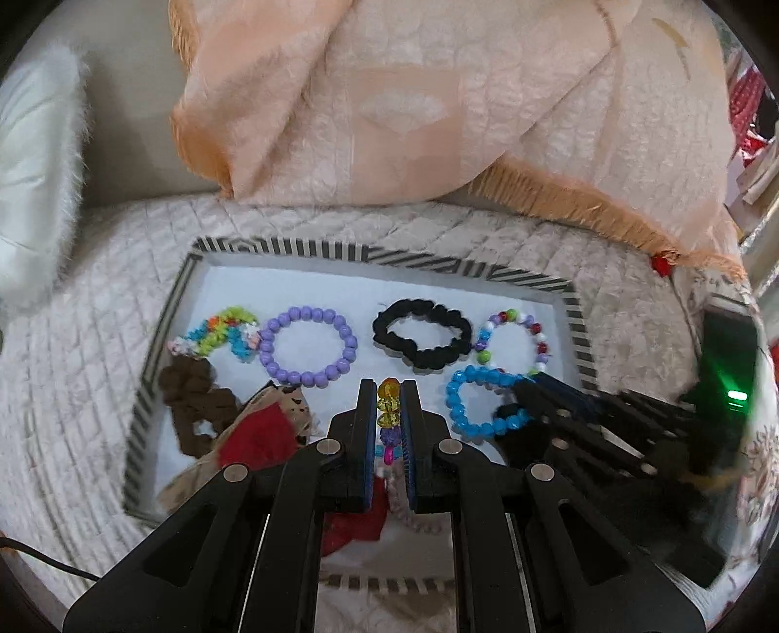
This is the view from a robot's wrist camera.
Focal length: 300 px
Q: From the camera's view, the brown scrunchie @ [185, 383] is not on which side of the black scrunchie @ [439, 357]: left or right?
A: Right
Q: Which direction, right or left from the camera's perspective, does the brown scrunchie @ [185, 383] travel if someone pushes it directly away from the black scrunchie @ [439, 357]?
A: Left
